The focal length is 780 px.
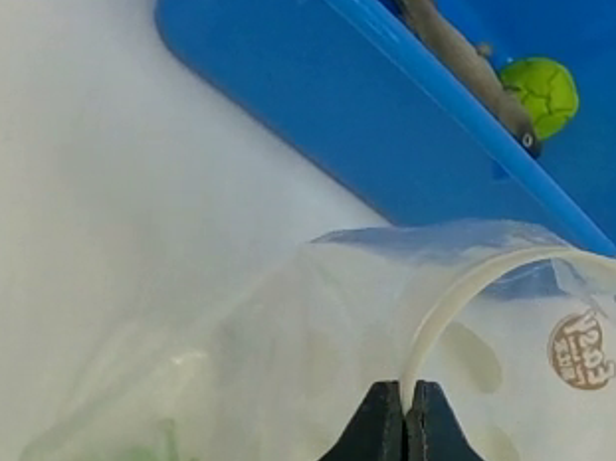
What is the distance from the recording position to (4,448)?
11.84 inches

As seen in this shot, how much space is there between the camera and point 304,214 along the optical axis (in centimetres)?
45.7

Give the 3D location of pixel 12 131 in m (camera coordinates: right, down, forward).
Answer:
(-0.123, -0.040, 0.346)

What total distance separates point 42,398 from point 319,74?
19.5cm

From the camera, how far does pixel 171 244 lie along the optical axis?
0.385 m

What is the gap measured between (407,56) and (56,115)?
0.158m

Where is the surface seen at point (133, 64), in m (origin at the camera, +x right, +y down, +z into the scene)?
(-0.084, -0.081, 0.402)

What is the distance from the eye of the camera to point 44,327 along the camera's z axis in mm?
327

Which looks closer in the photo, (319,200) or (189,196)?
(189,196)

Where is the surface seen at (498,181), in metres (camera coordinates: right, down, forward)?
(0.104, -0.027, 0.417)

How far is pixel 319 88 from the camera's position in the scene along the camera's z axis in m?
0.398

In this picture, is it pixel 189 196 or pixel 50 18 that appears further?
pixel 189 196

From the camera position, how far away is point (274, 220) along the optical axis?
1.438 feet

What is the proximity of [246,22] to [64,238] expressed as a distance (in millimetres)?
129

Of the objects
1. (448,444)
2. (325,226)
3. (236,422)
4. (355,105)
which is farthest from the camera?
(325,226)

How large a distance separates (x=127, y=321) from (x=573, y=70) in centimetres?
47.6

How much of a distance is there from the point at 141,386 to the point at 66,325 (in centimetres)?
4.2

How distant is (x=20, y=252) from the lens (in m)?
0.331

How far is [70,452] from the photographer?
12.48 inches

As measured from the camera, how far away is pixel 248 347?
0.379 m

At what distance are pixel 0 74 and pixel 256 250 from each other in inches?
5.77

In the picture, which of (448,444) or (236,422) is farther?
(236,422)

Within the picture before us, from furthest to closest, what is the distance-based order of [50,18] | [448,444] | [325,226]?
[325,226] > [50,18] > [448,444]
